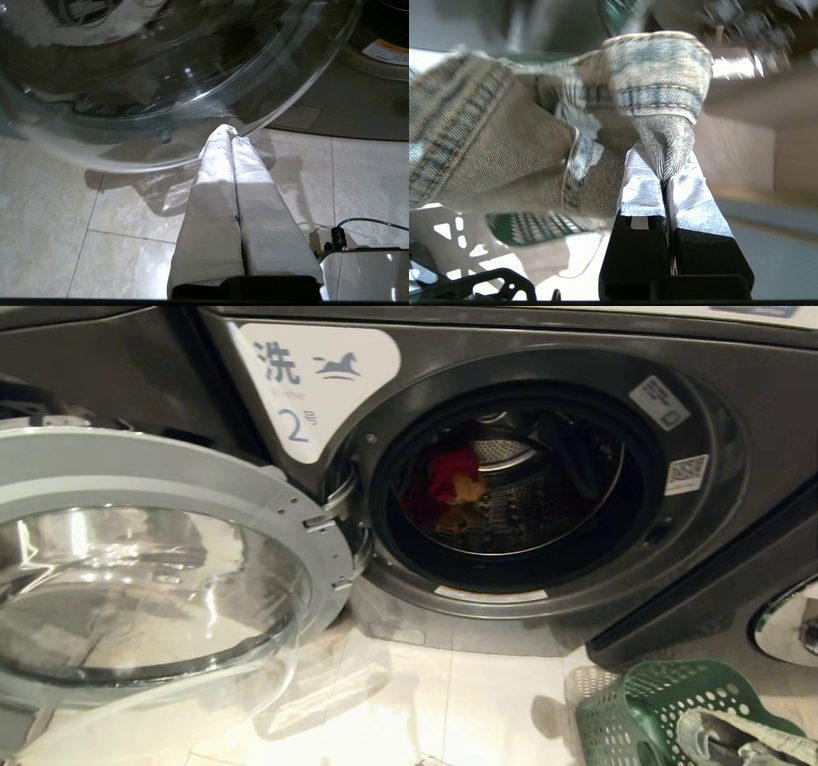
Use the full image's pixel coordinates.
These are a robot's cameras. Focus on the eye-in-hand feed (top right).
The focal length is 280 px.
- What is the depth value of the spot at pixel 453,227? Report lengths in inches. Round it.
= 31
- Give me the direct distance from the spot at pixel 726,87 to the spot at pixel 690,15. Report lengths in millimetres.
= 394
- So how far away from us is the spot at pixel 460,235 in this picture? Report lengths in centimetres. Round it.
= 78
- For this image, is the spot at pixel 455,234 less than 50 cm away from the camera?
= no
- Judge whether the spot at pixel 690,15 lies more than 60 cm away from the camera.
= no
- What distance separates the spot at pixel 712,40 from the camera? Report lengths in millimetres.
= 552
